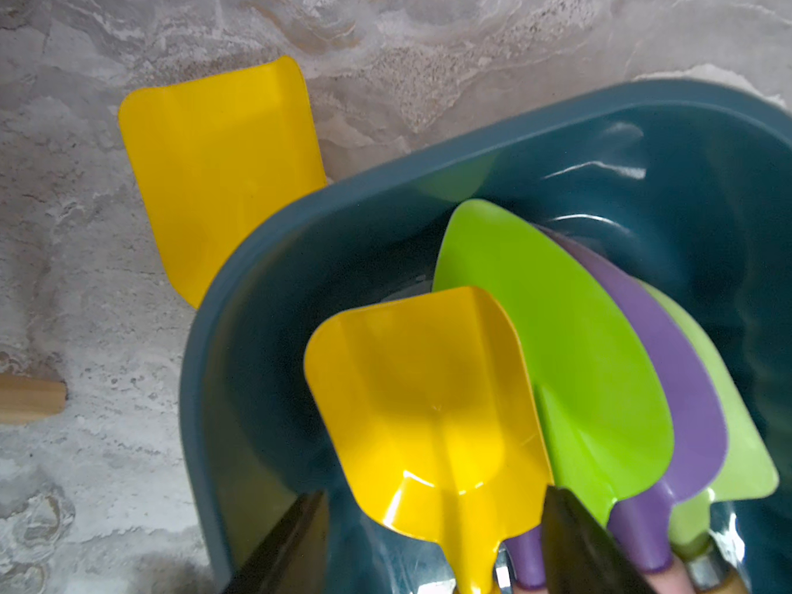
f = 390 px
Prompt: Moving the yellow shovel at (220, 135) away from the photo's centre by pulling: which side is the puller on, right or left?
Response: left

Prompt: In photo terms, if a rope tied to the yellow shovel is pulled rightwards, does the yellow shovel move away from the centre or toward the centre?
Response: toward the centre

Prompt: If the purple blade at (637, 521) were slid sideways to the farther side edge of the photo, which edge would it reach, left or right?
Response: left

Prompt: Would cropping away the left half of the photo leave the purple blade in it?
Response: yes

